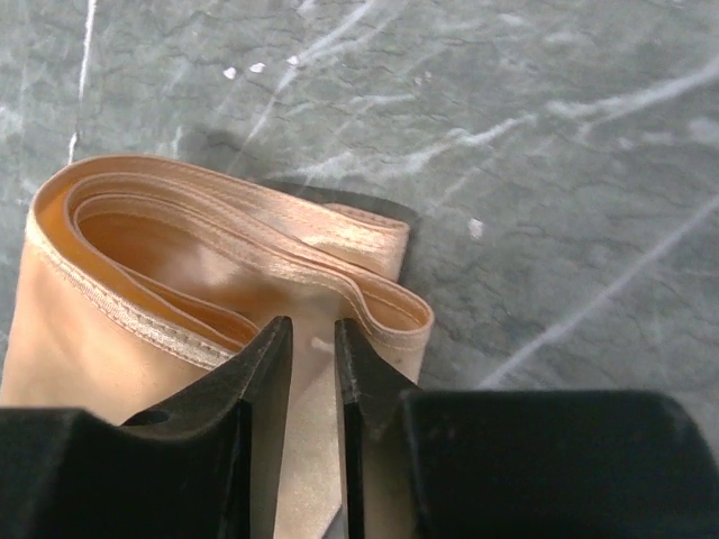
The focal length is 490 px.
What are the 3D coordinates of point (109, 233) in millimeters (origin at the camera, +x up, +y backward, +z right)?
(12, -150, -80)

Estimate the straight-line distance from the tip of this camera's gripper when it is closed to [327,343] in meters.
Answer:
0.007

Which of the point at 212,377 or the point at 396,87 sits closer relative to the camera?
the point at 212,377

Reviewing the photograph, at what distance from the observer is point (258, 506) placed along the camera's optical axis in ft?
0.346

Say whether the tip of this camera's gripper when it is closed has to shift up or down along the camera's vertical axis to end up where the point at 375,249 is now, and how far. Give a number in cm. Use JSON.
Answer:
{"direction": "up", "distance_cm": 2.4}

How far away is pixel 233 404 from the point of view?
83 mm

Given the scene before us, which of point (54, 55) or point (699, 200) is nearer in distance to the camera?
point (699, 200)

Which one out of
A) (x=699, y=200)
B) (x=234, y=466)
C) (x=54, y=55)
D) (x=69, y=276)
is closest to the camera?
(x=234, y=466)

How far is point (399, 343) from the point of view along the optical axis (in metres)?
0.138

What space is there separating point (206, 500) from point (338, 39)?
0.124 m

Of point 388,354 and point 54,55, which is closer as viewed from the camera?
point 388,354

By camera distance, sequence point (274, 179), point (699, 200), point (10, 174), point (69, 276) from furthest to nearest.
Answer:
point (10, 174) → point (274, 179) → point (69, 276) → point (699, 200)

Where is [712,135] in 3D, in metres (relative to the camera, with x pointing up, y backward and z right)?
(0.029, -0.110, 0.077)

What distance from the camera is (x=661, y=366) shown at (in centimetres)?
12.2

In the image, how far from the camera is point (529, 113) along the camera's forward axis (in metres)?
0.124

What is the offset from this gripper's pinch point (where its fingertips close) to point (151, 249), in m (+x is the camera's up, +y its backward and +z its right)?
(0.024, -0.007, -0.054)

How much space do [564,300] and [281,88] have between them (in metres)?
0.103

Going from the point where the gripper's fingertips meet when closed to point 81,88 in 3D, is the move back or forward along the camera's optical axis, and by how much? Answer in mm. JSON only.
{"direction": "forward", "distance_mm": 36}

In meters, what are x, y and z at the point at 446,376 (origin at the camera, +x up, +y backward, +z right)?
(-0.032, -0.145, 0.025)

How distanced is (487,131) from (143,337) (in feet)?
0.360

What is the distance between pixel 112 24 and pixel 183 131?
5.1cm

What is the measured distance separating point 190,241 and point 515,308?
0.334 ft

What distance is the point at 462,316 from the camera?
140 mm

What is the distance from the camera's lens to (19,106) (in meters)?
0.201

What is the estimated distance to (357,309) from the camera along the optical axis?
144 millimetres

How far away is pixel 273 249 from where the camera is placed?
153mm
